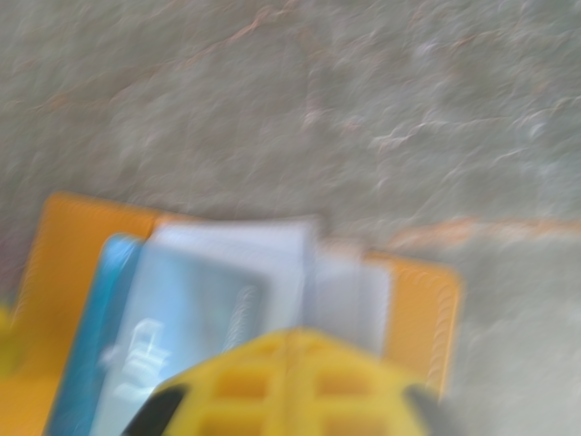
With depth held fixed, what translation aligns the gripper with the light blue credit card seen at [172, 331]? 0.034 meters to the left, then 0.000 meters up
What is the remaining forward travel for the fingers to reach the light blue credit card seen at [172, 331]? approximately 0.006 meters
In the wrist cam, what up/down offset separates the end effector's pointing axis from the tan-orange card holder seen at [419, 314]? 0.012 meters up
